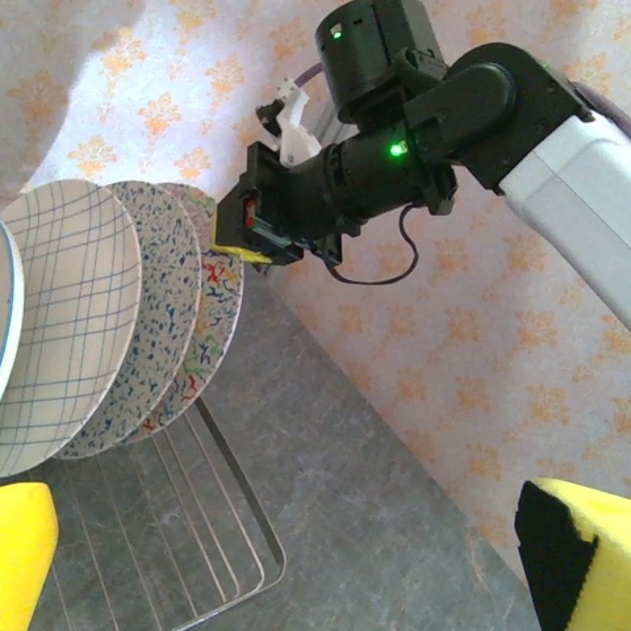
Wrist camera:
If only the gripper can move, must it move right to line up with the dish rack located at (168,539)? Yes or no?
No.

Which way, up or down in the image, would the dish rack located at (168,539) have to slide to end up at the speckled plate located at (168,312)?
Up.

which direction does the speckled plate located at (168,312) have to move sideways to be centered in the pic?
Right.

